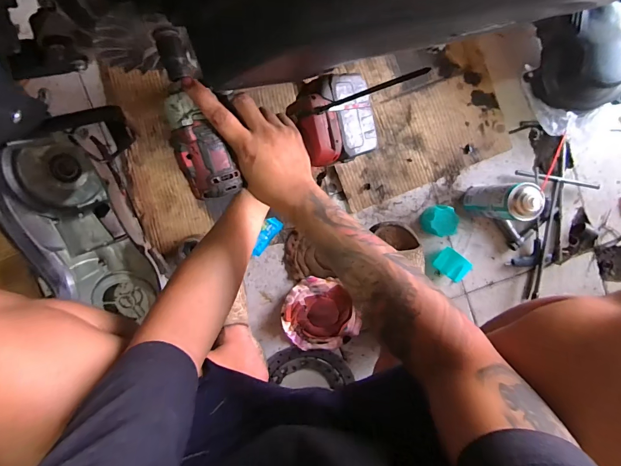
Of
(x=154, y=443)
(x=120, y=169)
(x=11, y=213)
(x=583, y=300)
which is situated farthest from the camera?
(x=120, y=169)

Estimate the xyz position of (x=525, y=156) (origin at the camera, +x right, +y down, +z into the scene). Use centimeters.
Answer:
(44.9, -15.9, 71.7)

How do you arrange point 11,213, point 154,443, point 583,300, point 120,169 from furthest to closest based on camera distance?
1. point 120,169
2. point 11,213
3. point 583,300
4. point 154,443

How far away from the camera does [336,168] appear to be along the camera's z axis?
27.42 inches

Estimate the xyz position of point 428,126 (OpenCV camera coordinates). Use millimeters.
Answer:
(240, -217, 698)

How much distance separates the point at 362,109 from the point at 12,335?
460 mm

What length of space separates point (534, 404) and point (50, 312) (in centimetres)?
46.0

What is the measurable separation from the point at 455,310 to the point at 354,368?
0.48m

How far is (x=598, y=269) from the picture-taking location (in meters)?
0.76

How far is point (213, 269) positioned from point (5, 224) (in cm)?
42.3

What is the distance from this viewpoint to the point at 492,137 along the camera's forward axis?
711 millimetres

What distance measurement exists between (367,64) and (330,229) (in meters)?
0.46

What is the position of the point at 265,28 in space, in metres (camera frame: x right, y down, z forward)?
(-0.035, -0.158, 0.265)

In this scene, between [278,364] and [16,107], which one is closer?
[16,107]

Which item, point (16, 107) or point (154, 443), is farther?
point (16, 107)

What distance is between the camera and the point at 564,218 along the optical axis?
74.1cm

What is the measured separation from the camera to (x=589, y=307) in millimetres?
308

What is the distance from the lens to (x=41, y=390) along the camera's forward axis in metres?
0.32

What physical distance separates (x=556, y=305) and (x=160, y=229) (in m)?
0.66

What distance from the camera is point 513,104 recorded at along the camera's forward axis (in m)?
0.70

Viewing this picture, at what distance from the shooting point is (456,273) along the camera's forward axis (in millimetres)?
685

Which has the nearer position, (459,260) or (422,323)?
(422,323)

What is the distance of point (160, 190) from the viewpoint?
690 millimetres
